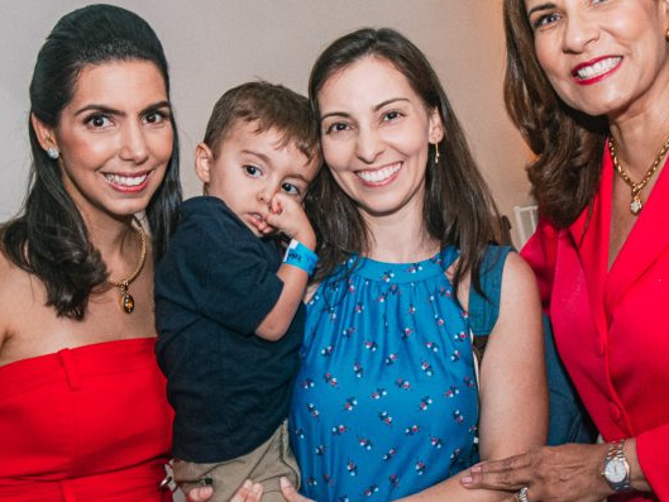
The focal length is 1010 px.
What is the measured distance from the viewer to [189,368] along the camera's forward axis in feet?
5.68

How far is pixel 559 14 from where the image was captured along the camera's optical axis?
1625 millimetres

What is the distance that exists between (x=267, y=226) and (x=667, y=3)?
808 mm

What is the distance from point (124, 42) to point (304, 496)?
84 centimetres

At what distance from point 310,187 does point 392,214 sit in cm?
21

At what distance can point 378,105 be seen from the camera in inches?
67.8

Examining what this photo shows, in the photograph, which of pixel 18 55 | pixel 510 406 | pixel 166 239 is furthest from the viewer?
pixel 18 55

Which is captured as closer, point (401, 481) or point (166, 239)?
point (401, 481)

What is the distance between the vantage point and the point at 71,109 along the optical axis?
70.5 inches

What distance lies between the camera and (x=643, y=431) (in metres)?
1.55

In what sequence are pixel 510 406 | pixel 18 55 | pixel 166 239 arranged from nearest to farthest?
pixel 510 406
pixel 166 239
pixel 18 55

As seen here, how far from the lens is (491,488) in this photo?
5.24 feet

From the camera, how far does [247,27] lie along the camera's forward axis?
20.6 ft

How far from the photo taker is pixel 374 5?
7.82m

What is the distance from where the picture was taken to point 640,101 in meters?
1.63

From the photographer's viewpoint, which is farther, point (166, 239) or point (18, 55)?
point (18, 55)

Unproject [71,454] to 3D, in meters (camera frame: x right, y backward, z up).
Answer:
(-0.45, -1.77, -0.35)

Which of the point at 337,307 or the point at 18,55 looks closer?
the point at 337,307

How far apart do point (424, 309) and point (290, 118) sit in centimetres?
47

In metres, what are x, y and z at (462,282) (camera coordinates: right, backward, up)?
(0.22, -1.73, -0.05)

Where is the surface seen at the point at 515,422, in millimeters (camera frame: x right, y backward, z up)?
(300, -1651, -286)

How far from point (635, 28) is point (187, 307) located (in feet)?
2.89

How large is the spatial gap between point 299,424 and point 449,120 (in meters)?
0.61
